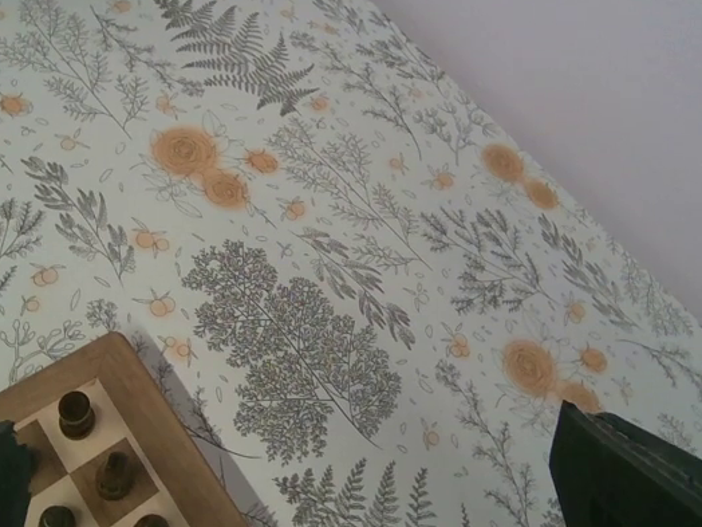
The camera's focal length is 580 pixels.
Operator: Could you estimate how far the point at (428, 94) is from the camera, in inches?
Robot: 20in
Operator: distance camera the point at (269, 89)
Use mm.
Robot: 449mm
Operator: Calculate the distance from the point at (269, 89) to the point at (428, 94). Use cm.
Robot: 14cm
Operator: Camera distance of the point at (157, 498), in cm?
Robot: 26cm
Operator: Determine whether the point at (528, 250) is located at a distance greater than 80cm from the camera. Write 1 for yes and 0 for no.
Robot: 0
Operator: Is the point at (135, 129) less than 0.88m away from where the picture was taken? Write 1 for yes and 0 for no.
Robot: 1
